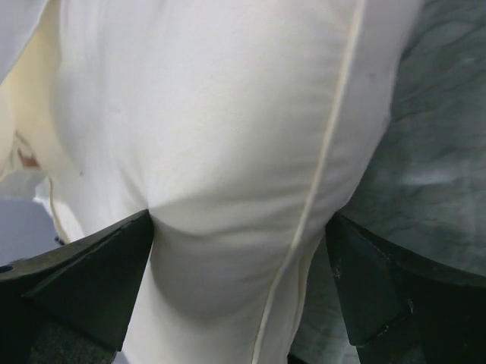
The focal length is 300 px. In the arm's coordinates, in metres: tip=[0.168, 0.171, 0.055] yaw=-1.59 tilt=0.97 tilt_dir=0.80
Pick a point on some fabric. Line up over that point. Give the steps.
Fabric: at (230, 117)
Where the gripper would land: (238, 217)
Offset right in the image ≈ 0.024 m, after correcting for the viewing angle (in raw pixels, the point is left of the landing spot)
Offset up in the image ≈ 0.050 m
Image right, in the arm's axes = (cos(yaw), sin(yaw)) = (cos(-1.59), sin(-1.59)) = (-0.019, -1.000)
Image up, in the arm's axes = (-sin(yaw), cos(yaw)) = (1.000, -0.019)
Move = offset right × image right + offset up × image up = 0.024 × (-0.019, -1.000) + 0.050 × (1.000, -0.019) = (0.050, -0.025) m
Target = tip + move = (0.168, 0.171) + (0.050, -0.025) = (0.218, 0.146) m
Distance to move = √(0.050² + (-0.025)²) = 0.056 m
Lined up to begin with (within 0.02 m)? 0.056 ≥ 0.02, so no
